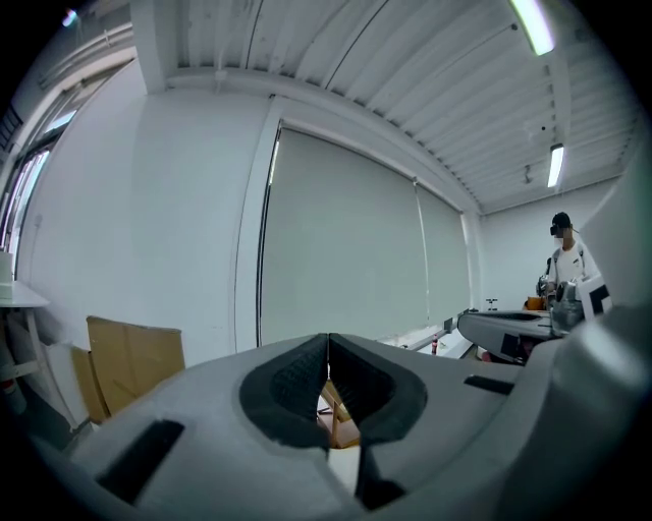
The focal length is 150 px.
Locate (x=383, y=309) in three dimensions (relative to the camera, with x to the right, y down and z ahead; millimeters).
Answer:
(499, 430, 1254)

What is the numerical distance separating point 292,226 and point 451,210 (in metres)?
2.86

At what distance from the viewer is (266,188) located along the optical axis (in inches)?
37.28

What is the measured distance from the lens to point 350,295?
3.707ft

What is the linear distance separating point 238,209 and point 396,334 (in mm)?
1591

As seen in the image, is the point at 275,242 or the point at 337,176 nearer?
the point at 275,242

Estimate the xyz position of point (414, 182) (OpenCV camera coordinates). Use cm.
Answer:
(115.6, -102.7, 173.1)

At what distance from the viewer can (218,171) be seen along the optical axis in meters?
0.67

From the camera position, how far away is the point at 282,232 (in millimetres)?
973

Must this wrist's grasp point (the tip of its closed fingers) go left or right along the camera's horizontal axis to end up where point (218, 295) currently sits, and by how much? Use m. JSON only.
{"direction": "left", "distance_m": 0.502}

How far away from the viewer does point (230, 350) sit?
0.59m

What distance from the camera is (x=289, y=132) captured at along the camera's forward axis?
1078 millimetres

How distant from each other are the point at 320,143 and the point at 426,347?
251.3 centimetres

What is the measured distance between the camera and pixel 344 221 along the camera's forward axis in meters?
1.19

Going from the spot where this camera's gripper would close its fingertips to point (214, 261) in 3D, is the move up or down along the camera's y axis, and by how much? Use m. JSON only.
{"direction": "up", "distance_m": 0.051}

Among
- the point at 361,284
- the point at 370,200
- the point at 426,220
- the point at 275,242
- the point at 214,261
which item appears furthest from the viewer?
the point at 426,220

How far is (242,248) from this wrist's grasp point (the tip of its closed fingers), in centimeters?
70.6

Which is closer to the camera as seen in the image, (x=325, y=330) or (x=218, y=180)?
(x=218, y=180)

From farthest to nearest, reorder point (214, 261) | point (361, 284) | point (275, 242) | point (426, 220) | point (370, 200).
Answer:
point (426, 220) → point (370, 200) → point (361, 284) → point (275, 242) → point (214, 261)

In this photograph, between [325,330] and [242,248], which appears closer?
[242,248]

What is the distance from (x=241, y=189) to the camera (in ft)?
2.35

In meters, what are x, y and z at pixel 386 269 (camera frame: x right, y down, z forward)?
(0.542, 0.077, 1.320)

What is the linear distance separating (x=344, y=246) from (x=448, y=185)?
87.76 inches

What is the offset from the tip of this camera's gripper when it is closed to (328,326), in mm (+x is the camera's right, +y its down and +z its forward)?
(10, 408, 918)

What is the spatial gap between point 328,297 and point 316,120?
147.1 centimetres

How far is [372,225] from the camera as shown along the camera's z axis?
4.296 feet

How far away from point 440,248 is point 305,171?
1959 millimetres
